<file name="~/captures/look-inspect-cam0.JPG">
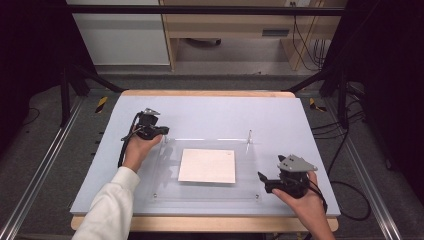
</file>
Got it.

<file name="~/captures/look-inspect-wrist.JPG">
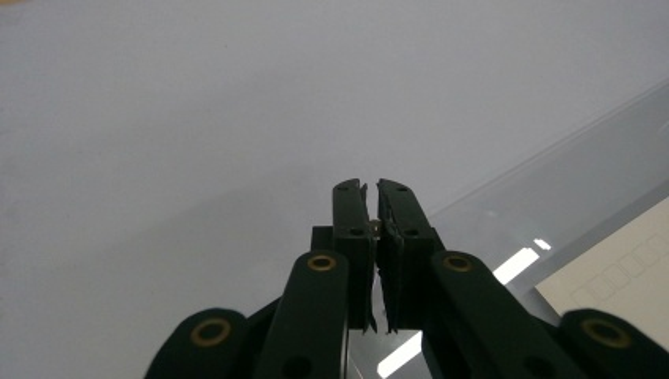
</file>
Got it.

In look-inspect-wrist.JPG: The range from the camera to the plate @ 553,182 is 0.178m.
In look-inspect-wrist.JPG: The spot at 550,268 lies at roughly 0.156m from the camera.
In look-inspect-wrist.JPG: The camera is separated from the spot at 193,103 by 0.181m.
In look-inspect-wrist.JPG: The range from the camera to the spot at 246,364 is 0.056m.
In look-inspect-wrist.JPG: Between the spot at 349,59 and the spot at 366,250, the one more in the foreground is the spot at 366,250.
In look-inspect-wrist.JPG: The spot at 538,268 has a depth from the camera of 0.155m.
